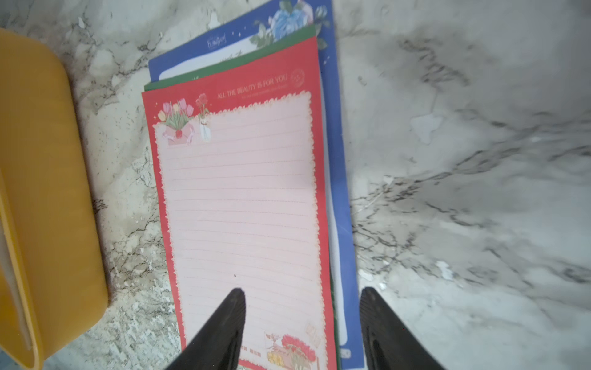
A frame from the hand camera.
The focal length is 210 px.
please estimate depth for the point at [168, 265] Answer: About 224 mm.
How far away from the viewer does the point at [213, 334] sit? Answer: About 67 mm.
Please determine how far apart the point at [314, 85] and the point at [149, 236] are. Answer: About 230 mm.
